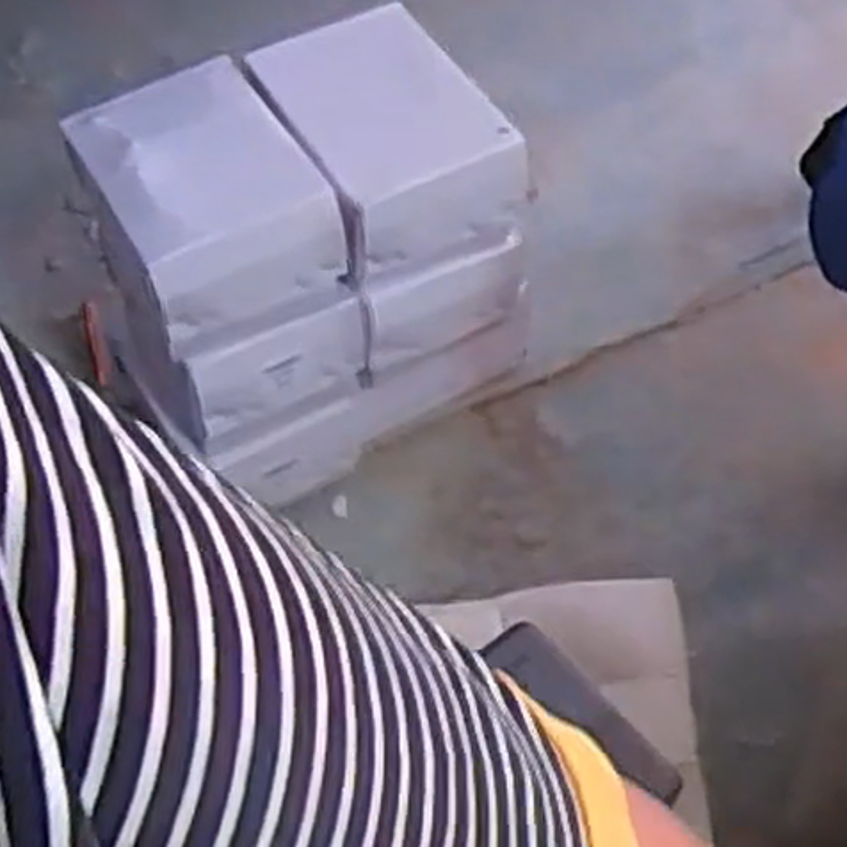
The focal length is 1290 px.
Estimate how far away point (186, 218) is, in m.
0.833
